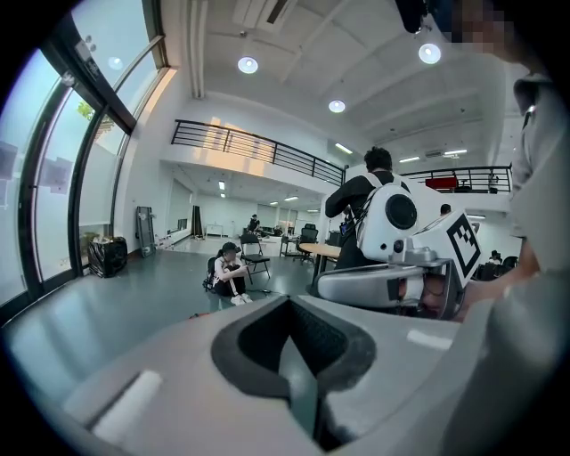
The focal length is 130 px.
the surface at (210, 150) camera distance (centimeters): 295
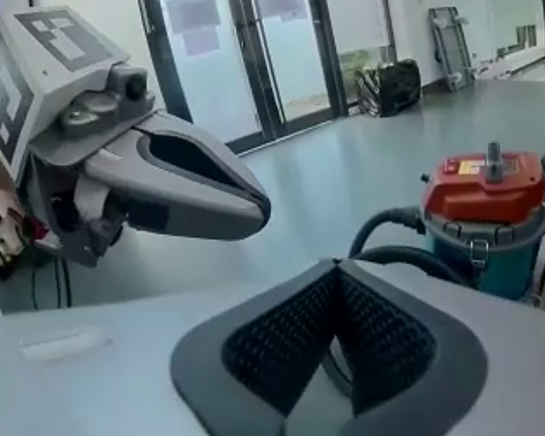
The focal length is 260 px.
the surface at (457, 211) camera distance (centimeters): 47
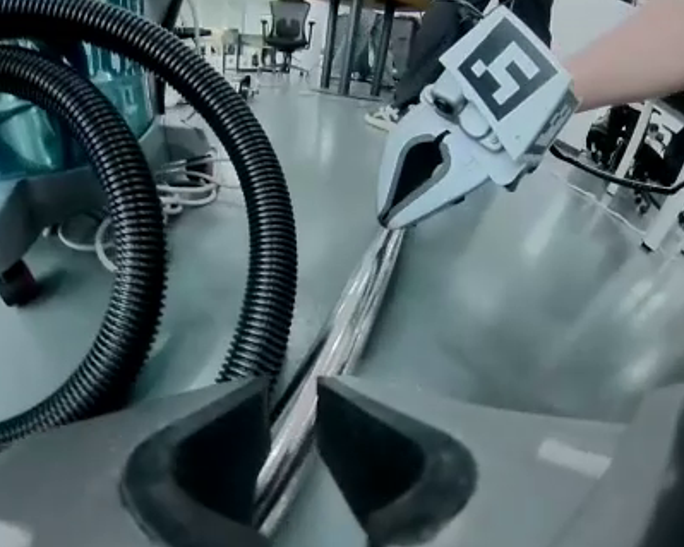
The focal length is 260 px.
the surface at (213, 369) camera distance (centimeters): 17
